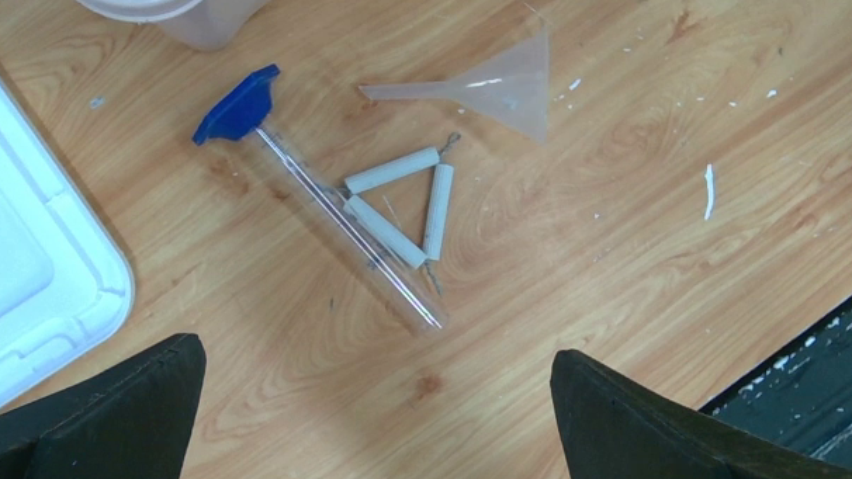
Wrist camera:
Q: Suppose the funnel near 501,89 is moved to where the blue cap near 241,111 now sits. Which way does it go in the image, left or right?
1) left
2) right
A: 1) left
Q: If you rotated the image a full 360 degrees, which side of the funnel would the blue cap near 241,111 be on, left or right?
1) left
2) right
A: 1) left
